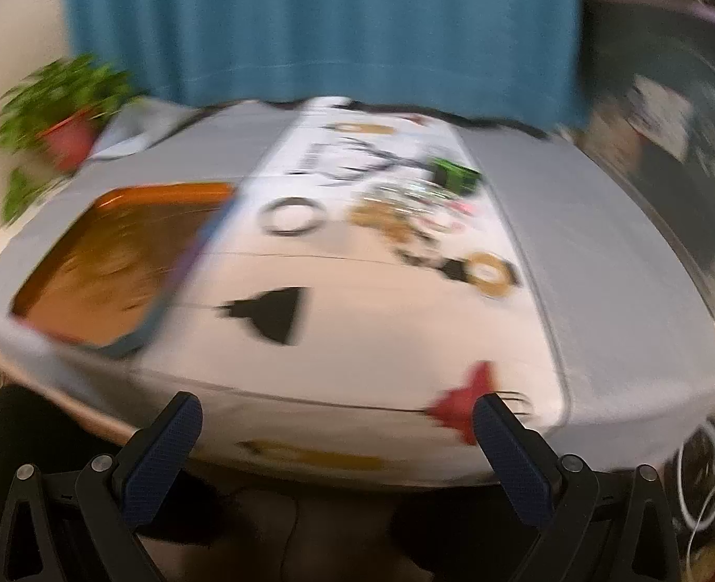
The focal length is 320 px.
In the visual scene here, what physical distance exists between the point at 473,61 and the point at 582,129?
0.36m

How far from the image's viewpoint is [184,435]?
8.6cm

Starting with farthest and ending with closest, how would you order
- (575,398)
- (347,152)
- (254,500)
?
(254,500) > (347,152) > (575,398)

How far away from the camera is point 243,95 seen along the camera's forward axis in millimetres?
654

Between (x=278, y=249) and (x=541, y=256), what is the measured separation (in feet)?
0.89

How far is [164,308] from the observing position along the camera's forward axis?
0.23m

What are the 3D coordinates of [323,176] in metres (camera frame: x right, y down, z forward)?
(-0.043, -0.151, 0.401)

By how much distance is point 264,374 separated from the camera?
0.20m

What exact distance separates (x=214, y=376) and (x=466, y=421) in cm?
17.5

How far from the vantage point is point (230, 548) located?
46.5cm

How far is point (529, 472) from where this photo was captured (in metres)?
0.07

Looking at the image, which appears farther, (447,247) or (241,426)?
(447,247)

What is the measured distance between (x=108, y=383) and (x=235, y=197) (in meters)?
0.24

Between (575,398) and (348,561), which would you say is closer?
(575,398)

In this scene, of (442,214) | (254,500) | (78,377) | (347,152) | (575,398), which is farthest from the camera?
(254,500)

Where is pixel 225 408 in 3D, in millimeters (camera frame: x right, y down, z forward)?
(-94, 84, 205)

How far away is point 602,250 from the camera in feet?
1.05

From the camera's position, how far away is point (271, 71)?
58.0cm

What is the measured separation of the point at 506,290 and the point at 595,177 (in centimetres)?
47.3

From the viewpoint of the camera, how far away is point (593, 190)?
0.44m

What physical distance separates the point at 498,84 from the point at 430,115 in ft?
0.60

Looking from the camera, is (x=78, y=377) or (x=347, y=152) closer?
(x=78, y=377)

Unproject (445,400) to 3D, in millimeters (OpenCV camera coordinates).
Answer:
(58, 71, 195)
